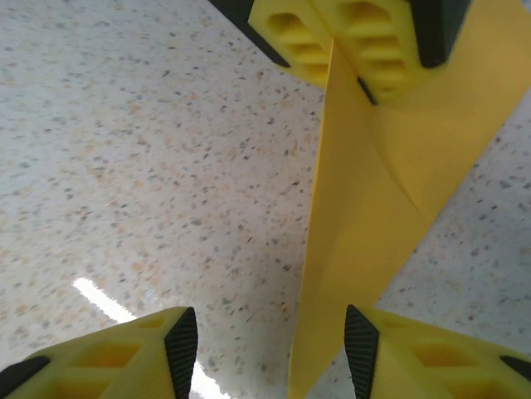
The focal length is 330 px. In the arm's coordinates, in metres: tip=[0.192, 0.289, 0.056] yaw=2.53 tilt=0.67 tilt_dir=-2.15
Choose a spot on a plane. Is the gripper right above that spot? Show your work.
Plane: at (365, 208)
Spot straight below the gripper: (274, 306)
Offset right in the picture: about 0.039 m
Offset up in the picture: about 0.041 m
Picture right, in the arm's axes = (cos(yaw), sin(yaw)) = (cos(2.53), sin(2.53)) = (-0.819, 0.574)
Picture up, in the arm's axes = (-sin(yaw), cos(yaw)) = (-0.574, -0.819)
Move = offset right * picture right + offset up * picture up = 0.039 * (-0.819, 0.574) + 0.041 * (-0.574, -0.819) = (-0.055, -0.011) m
Goal = tip + move = (0.192, 0.289) + (-0.055, -0.011) = (0.137, 0.278) m
Distance to move = sqrt((-0.055)^2 + (-0.011)^2) = 0.056 m
Lined up (within 0.02 m)? 0.056 >= 0.02, so no
